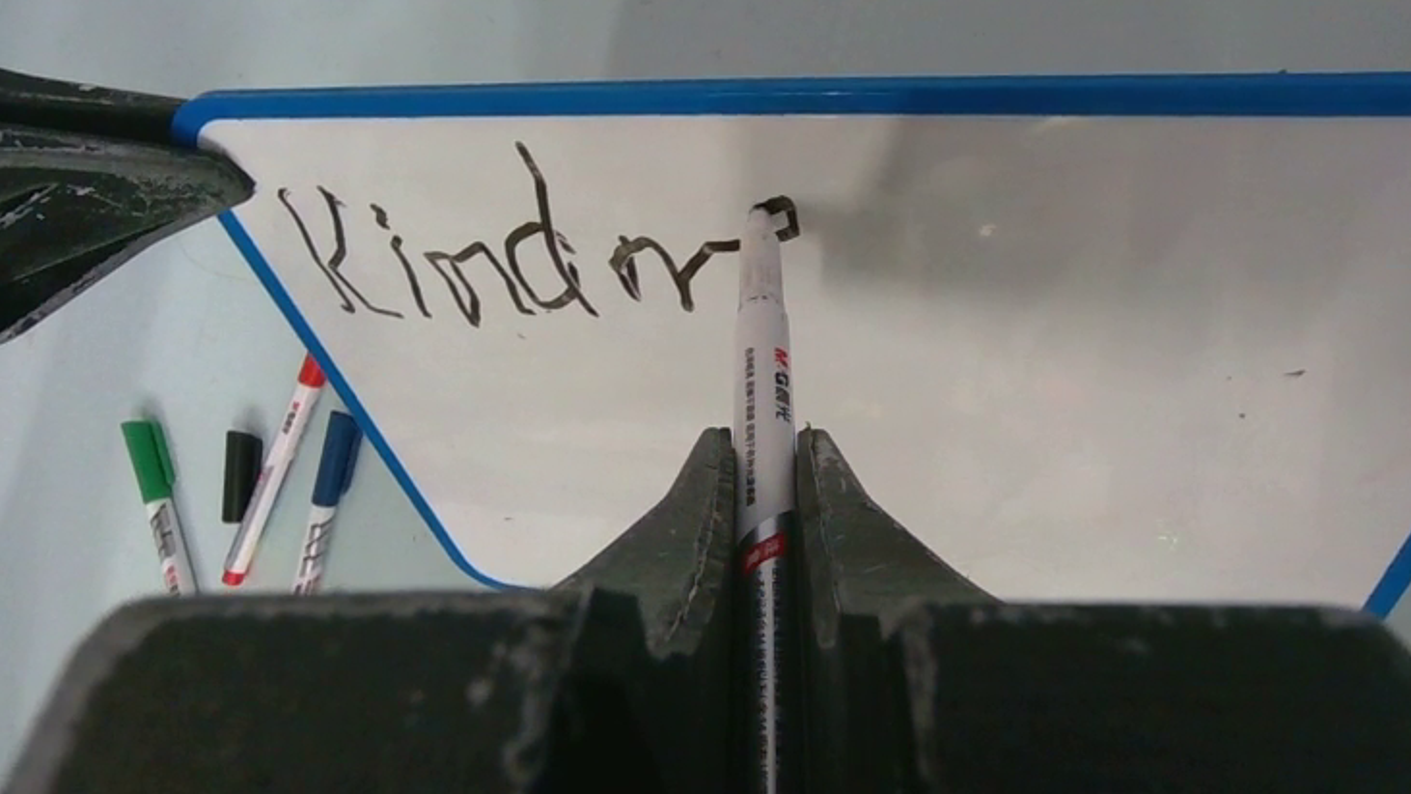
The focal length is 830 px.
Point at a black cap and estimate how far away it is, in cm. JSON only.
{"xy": [242, 460], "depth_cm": 38.3}
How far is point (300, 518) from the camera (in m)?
0.379
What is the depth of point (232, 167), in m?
0.202
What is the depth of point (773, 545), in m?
0.112
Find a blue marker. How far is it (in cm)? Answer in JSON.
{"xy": [338, 456], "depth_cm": 37.0}
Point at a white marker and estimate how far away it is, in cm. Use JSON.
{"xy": [265, 505], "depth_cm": 37.9}
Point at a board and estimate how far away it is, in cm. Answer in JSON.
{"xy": [1168, 331], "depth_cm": 17.2}
